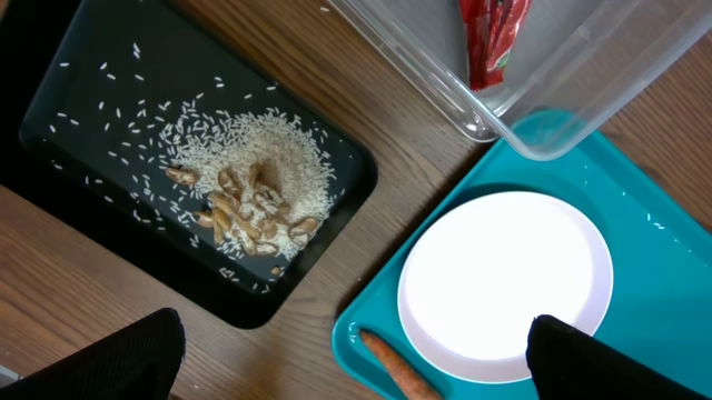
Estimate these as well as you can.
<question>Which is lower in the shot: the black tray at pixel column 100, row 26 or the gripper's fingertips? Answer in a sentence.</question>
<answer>The gripper's fingertips are lower in the shot.</answer>
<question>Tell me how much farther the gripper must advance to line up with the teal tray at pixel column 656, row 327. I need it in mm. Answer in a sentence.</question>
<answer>The forward offset of the teal tray at pixel column 656, row 327 from the gripper's fingertips along the gripper's pointing direction is 187 mm.</answer>
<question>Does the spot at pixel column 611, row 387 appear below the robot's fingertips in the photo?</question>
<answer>Yes.</answer>
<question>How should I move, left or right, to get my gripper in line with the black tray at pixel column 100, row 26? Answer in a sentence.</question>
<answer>To center on the black tray at pixel column 100, row 26, the arm must translate left.</answer>
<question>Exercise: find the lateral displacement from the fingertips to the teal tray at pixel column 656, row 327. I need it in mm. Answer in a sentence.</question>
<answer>To line the gripper up with the teal tray at pixel column 656, row 327, it needs to move 291 mm right.</answer>
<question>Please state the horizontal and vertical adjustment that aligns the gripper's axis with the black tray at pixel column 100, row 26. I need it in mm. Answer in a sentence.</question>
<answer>The alignment correction needed for the black tray at pixel column 100, row 26 in the gripper frame is 195 mm left and 72 mm up.</answer>
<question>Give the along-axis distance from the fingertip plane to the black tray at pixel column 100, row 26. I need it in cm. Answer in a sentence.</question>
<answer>Projected onto the approach axis, the distance from the fingertips to the black tray at pixel column 100, row 26 comes to 23.3 cm.</answer>
